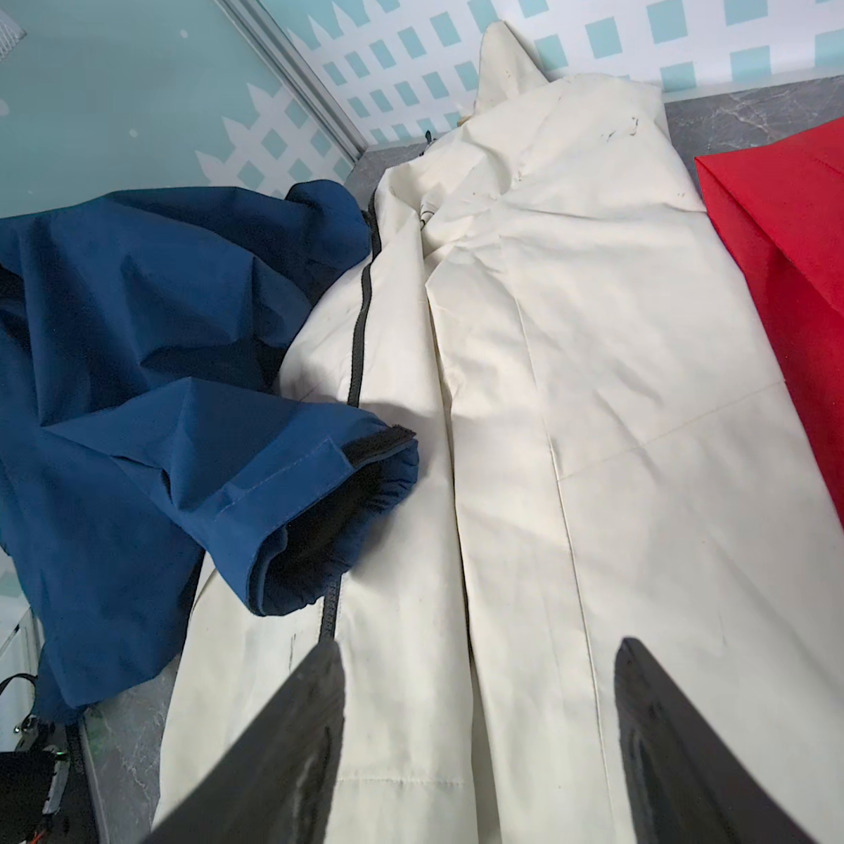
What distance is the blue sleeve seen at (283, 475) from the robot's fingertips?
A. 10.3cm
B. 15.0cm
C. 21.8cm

B

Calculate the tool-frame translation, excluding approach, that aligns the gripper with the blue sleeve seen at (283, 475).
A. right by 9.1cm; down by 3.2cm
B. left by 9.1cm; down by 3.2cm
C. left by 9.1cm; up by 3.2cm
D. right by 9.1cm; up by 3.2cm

B

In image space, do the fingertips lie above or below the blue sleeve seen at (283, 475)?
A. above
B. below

B

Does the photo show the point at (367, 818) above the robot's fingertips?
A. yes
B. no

B

